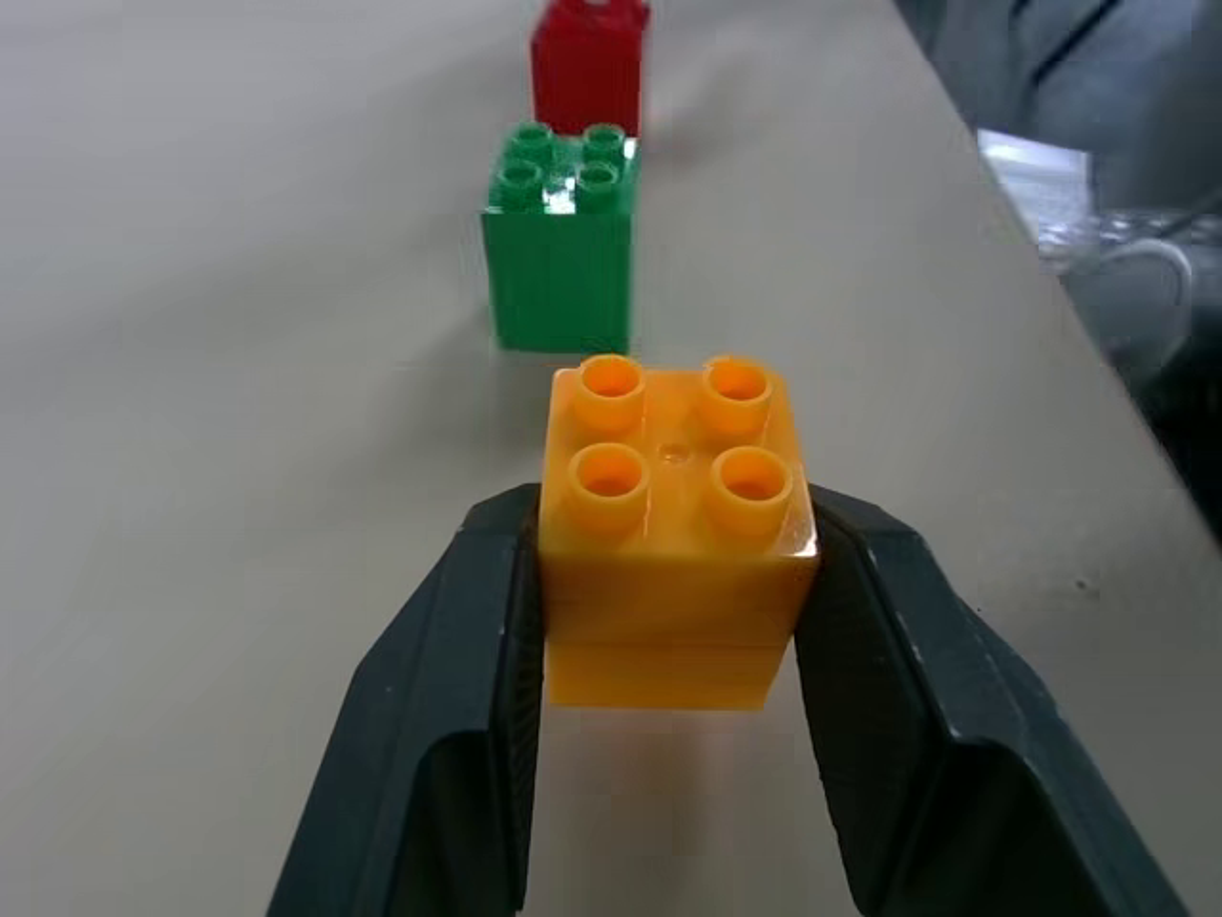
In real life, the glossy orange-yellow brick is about 2 inches long.
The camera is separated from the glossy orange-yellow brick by 3 inches.
